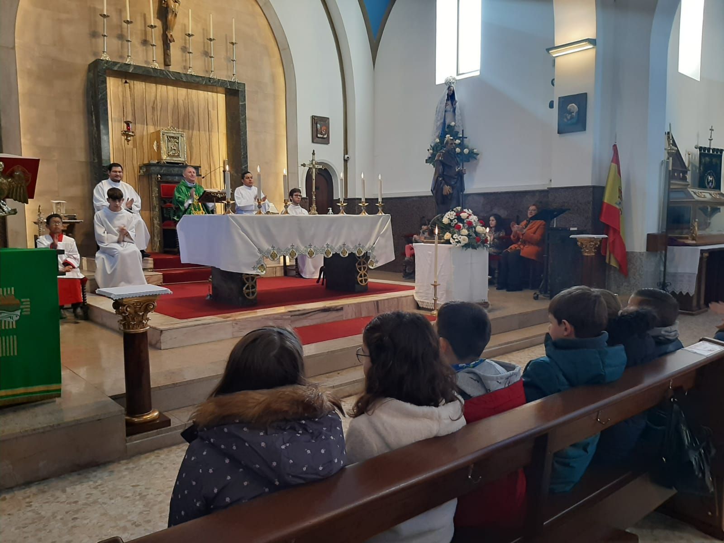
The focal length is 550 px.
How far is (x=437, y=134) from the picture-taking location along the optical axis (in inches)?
372

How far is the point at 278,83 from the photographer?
995cm

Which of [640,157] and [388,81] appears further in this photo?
[388,81]

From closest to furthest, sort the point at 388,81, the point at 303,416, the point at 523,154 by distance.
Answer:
the point at 303,416 < the point at 523,154 < the point at 388,81

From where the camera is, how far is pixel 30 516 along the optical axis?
2459mm

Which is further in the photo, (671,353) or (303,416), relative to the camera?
(671,353)

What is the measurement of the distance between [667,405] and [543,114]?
22.7 feet

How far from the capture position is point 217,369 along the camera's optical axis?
13.0 feet

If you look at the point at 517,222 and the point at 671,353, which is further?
the point at 517,222

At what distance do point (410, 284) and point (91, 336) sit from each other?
12.7 ft

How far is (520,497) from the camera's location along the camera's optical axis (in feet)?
6.07

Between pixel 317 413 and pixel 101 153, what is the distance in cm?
774

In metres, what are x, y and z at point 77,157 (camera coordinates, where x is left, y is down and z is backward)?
(4.10, -1.65, -7.93)

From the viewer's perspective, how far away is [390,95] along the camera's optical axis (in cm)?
1070

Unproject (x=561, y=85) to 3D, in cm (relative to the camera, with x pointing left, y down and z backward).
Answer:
(-282, -264, -779)

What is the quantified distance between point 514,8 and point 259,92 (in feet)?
14.6

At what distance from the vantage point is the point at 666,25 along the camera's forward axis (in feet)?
24.7

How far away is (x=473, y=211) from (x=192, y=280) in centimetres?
468

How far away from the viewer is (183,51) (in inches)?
348

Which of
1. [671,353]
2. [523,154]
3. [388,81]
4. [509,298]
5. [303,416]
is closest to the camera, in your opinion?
[303,416]

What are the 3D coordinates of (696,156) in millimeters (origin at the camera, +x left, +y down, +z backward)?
(-5718, -1960, -9406)

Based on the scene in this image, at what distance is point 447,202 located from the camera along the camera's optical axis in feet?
30.1

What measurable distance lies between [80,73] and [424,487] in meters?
8.44
